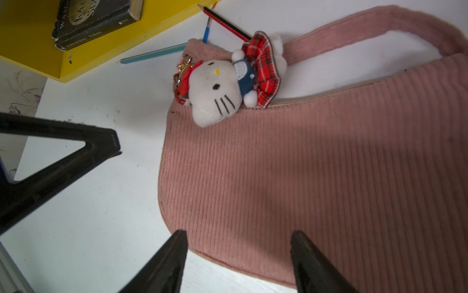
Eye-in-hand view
Would the NumPy slice img[:, :img.shape[1] // 2] include the part of the dusty-pink ribbed half-moon bag seen at (346, 165)?
no
Suppose a robot must pull the black book, not push it, so it lines up with the image centre. Which side of the black book should the gripper hold, right or left?
right
Measuring the black book's sideways offset from the gripper along the camera's right-to-left axis, is it negative or positive?
positive
